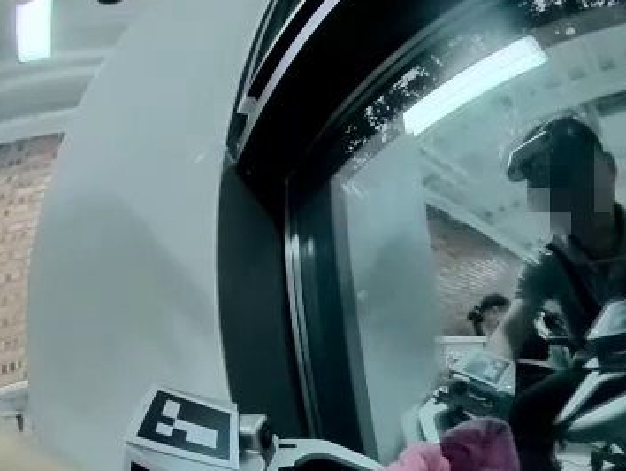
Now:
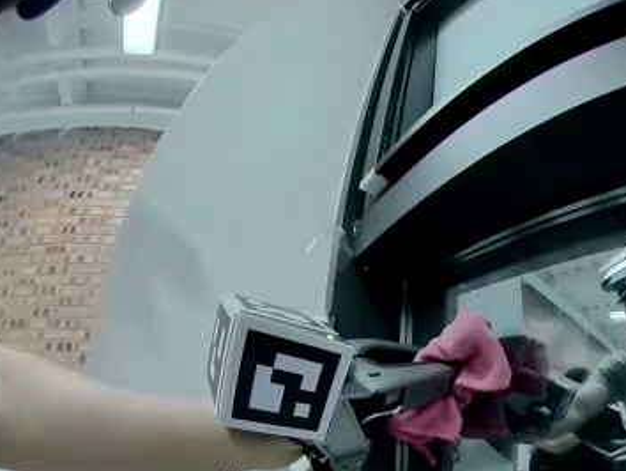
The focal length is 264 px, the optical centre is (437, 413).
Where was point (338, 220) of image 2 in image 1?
[226, 139]
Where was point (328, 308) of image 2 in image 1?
[218, 209]
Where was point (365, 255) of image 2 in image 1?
[245, 157]
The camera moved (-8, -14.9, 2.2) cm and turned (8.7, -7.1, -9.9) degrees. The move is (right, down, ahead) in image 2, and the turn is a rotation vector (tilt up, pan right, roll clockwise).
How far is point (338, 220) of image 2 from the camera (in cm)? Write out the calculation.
In image 1: (226, 139)
Lens distortion: too large to triangulate
Estimated depth: about 28.3 cm
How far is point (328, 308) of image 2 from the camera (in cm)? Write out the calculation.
In image 1: (218, 209)
Lens distortion: too large to triangulate
Estimated depth: about 28.7 cm
